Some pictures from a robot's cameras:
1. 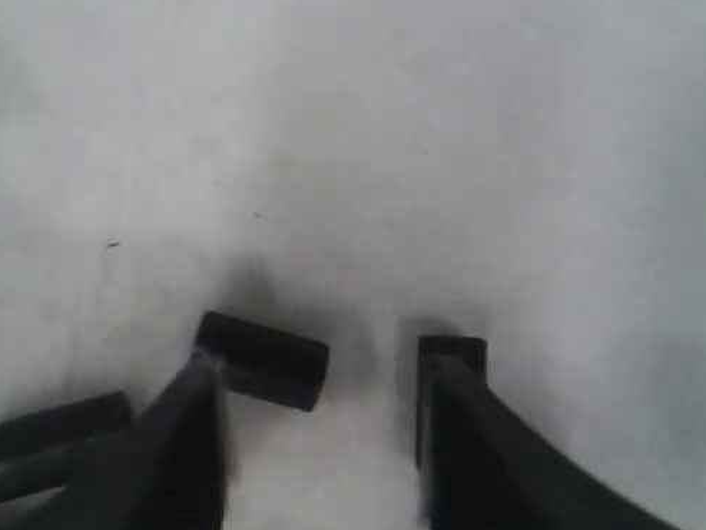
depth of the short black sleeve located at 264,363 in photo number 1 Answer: The distance from the camera to the short black sleeve located at 264,363 in photo number 1 is 17.6 cm.
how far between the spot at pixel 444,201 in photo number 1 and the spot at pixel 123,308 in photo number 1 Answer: The real-world distance between the spot at pixel 444,201 in photo number 1 and the spot at pixel 123,308 in photo number 1 is approximately 9.5 cm.
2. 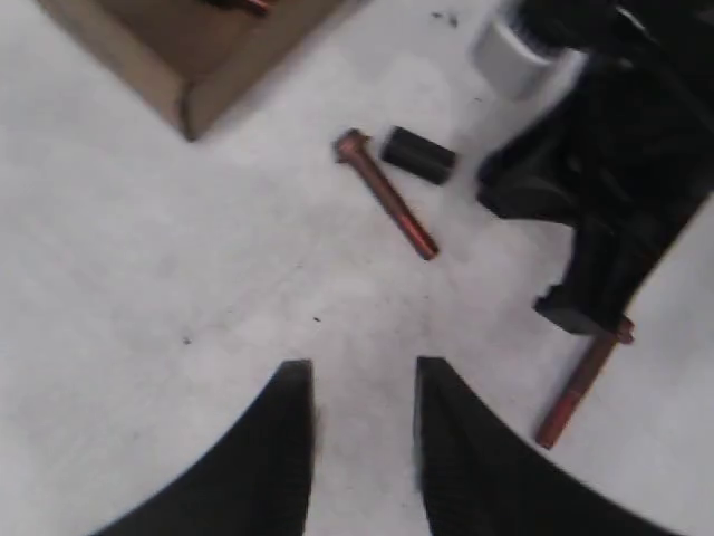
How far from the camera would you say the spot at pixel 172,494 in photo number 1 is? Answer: The camera is separated from the spot at pixel 172,494 in photo number 1 by 8.4 cm.
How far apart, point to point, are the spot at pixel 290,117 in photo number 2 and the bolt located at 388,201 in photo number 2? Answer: A string stretched from the spot at pixel 290,117 in photo number 2 to the bolt located at 388,201 in photo number 2 would measure 6.2 cm.
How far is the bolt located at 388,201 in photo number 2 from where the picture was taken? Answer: The bolt located at 388,201 in photo number 2 is at a depth of 26.8 cm.
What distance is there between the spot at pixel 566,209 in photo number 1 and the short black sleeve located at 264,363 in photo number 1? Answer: Taking depth into account, the spot at pixel 566,209 in photo number 1 and the short black sleeve located at 264,363 in photo number 1 are 10.2 cm apart.
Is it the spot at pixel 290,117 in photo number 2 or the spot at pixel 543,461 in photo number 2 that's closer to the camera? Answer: Between the spot at pixel 290,117 in photo number 2 and the spot at pixel 543,461 in photo number 2, the one that comes first in depth is the spot at pixel 543,461 in photo number 2.
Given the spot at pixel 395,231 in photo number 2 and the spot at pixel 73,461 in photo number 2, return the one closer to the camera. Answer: Of the spot at pixel 395,231 in photo number 2 and the spot at pixel 73,461 in photo number 2, the camera is closer to the spot at pixel 73,461 in photo number 2.
